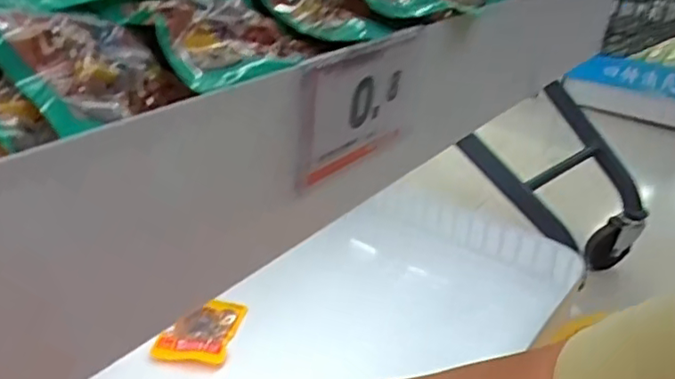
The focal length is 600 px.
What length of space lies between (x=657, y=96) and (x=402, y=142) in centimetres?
135.3

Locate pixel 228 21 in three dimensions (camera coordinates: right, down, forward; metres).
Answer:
(-0.052, -0.079, 0.285)

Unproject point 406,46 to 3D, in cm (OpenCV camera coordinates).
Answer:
(3.6, -7.5, 31.7)

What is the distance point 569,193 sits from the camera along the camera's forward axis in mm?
987

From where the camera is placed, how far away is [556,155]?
1.530 meters

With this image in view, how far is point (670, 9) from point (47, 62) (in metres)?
0.831

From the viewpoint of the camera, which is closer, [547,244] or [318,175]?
[318,175]

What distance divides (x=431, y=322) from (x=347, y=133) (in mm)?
648

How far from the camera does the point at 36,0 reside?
0.262m

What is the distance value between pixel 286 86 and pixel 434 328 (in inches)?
28.13

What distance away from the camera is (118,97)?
226mm

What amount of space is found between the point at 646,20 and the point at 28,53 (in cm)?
75.2

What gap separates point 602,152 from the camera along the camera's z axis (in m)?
1.016

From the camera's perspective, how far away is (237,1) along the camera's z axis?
1.063 ft

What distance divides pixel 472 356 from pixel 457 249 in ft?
0.535

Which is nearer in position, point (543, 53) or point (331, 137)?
point (331, 137)

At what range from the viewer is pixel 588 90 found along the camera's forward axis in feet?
4.860

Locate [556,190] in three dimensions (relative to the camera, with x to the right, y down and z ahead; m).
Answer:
(0.347, 0.002, 0.957)

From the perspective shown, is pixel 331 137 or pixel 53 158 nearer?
pixel 53 158

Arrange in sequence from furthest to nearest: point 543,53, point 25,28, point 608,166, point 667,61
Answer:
point 667,61, point 608,166, point 543,53, point 25,28

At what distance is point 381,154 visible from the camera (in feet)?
1.073

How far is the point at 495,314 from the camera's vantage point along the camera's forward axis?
34.65 inches

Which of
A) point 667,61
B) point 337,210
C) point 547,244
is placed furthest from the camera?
point 667,61
